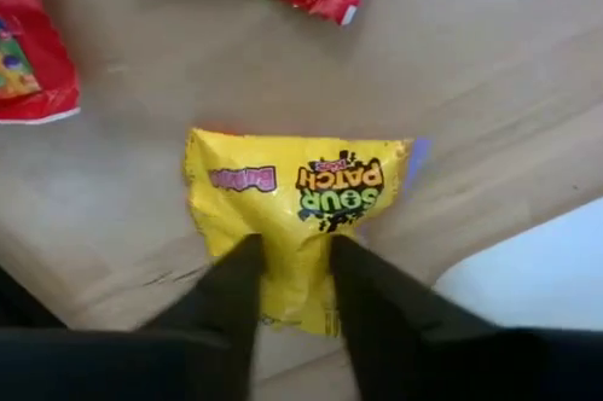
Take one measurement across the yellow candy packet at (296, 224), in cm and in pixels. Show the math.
Real size ≈ 5.3 cm
Edges: (291, 324), (302, 138)
Apparent size = sqrt((302 - 291)^2 + (324 - 138)^2) = 186 px
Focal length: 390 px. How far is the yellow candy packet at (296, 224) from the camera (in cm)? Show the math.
Depth = focal length * real size / apparent size = 390 * 5.3 / 186 = 11.1 cm
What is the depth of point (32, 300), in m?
0.144
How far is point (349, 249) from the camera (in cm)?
9.4
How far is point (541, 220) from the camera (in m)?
0.129
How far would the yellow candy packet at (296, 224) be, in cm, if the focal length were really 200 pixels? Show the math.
Depth = focal length * real size / apparent size = 200 * 5.3 / 186 = 5.7 cm
